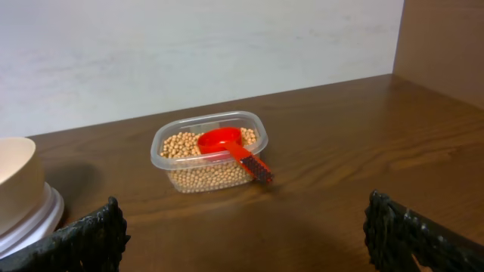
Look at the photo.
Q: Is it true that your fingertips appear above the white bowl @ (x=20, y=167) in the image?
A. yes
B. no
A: B. no
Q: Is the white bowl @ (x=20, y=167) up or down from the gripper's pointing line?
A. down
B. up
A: A. down
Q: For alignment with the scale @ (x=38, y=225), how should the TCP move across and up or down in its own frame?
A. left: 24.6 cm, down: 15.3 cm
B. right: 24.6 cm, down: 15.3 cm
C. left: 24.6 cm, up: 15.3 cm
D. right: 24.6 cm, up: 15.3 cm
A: A. left: 24.6 cm, down: 15.3 cm
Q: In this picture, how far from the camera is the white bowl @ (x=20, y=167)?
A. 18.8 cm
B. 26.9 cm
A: B. 26.9 cm
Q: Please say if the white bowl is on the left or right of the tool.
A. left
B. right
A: A. left
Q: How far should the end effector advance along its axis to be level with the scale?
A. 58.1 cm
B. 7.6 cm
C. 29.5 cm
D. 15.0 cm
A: D. 15.0 cm
